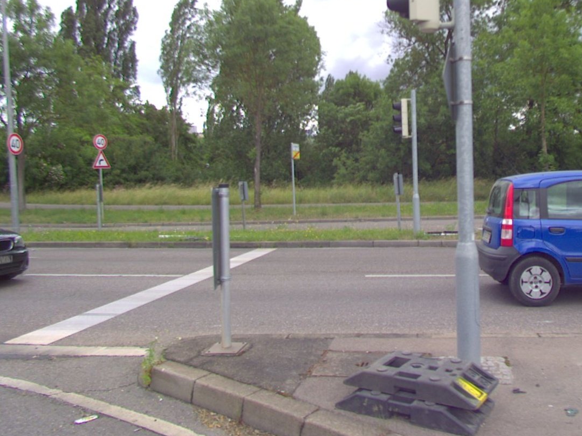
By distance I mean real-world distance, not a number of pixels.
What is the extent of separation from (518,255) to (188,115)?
155 ft

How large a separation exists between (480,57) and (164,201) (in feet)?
99.0

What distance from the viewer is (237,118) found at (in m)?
52.4

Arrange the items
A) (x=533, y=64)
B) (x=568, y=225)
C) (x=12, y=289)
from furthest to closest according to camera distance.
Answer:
(x=533, y=64) > (x=12, y=289) > (x=568, y=225)

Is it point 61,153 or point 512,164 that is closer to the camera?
point 512,164

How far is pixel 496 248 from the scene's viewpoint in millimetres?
5786

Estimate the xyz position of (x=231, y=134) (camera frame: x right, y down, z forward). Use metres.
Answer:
(-5.50, -7.77, 52.05)

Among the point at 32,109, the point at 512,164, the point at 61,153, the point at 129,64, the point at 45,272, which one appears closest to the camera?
the point at 45,272

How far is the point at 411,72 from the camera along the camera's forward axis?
34.1m

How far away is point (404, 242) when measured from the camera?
11727 millimetres

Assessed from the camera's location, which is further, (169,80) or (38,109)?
(169,80)

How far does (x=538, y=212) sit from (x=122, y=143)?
39802 millimetres

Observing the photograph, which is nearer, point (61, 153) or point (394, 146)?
point (394, 146)

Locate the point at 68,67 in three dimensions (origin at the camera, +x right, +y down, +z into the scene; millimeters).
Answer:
(-10426, -7038, 27009)

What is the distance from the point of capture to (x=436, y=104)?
103 ft

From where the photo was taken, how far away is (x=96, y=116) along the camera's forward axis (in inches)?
1028

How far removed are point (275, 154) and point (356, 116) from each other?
9.82 metres

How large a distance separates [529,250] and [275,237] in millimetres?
8209

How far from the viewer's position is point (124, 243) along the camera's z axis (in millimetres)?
14335

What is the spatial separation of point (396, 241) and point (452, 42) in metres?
8.88

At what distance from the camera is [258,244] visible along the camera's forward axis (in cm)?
1273

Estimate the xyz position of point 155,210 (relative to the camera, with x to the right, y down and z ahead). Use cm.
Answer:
(-631, -37, 2688)

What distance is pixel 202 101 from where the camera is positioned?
76.6ft
